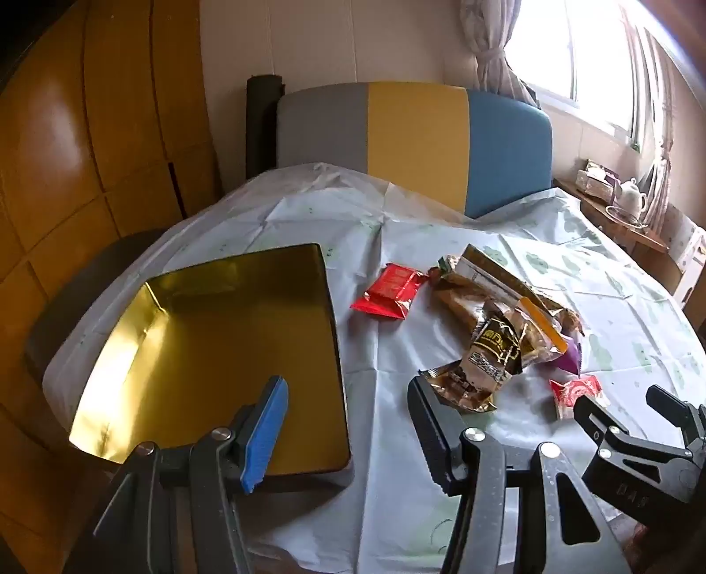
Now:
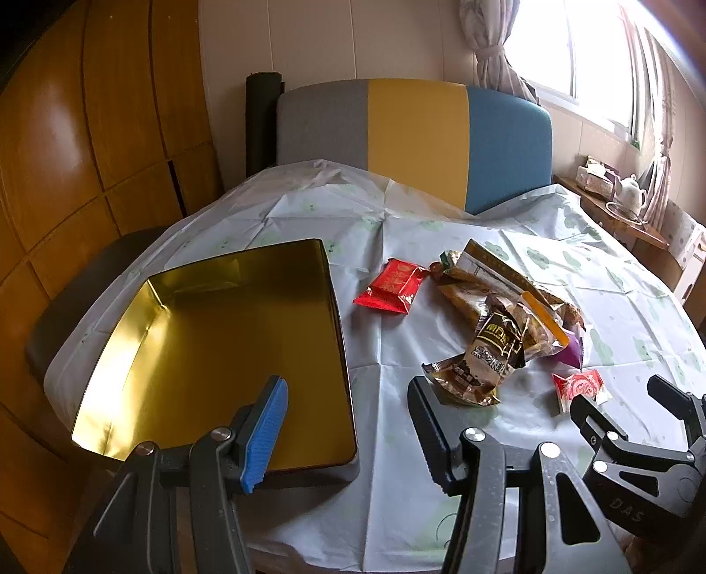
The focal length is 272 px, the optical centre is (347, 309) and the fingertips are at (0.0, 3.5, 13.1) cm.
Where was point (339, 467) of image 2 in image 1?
[334, 473]
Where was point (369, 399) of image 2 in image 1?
[364, 405]
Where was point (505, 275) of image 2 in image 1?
[504, 280]
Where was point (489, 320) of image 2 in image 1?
[486, 326]
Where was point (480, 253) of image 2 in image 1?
[478, 258]
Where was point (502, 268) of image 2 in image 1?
[501, 273]
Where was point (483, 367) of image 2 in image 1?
[480, 374]
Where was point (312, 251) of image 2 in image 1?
[310, 256]
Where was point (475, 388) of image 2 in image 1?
[472, 395]
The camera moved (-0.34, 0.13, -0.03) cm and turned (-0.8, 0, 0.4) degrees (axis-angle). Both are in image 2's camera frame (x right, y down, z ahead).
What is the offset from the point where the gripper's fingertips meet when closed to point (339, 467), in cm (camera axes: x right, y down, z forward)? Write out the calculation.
Match in image 1: (334, 473)
Lens distortion: too large to triangulate
Depth ≈ 14.3 cm
Right of the camera ≈ -0.4 cm
Down from the camera ≈ 9.4 cm
From the fingertips = (right, down, depth) − fingertips = (-0.4, 9.4, 14.3) − (0.0, 3.5, 13.1) = (-0.4, 5.9, 1.2) cm
Would the fingertips close on that exact spot? no
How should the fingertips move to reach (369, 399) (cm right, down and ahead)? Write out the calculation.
Match in image 1: (364, 405)
Lens distortion: small
Without the rotation = (364, 405) rotated by (0.8, 0, -0.4) degrees = (365, 401)
Disparity in x = 365 − 369 = -4 px, too small to triangulate
Depth ≈ 22.9 cm
Right of the camera ≈ 1.9 cm
Down from the camera ≈ 7.9 cm
From the fingertips = (right, down, depth) − fingertips = (1.9, 7.9, 22.9) − (0.0, 3.5, 13.1) = (1.9, 4.4, 9.8) cm
Would the fingertips close on that exact spot? no
